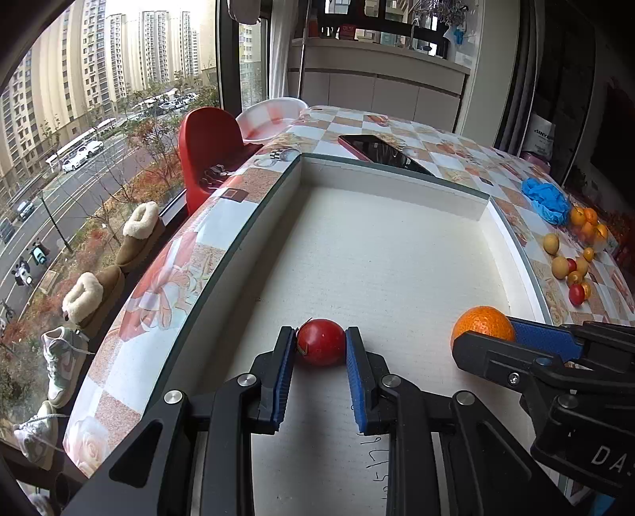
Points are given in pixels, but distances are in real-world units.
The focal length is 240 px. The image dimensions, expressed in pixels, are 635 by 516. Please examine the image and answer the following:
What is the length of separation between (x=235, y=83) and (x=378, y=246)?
1.29m

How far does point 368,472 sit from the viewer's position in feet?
0.27

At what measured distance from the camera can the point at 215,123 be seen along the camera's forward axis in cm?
72.7

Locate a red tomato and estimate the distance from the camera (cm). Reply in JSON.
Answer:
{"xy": [321, 347], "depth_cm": 10.8}

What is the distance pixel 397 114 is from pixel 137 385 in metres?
1.74

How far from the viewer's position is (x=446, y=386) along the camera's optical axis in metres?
0.11

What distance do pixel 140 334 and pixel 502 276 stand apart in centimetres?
27.6

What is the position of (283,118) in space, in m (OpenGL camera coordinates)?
(-0.197, 0.825, -1.127)

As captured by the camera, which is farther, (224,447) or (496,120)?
(496,120)

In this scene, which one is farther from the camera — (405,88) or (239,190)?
(405,88)

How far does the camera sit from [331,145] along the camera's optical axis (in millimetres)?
335

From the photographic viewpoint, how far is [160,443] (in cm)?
4.3

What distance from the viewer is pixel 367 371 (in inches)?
3.30

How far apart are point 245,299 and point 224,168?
0.81 m

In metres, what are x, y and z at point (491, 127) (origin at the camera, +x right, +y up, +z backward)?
(1.099, 0.921, -1.077)

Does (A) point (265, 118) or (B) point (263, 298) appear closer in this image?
(B) point (263, 298)

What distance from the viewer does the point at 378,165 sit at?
0.741ft

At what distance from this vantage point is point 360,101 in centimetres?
129.0
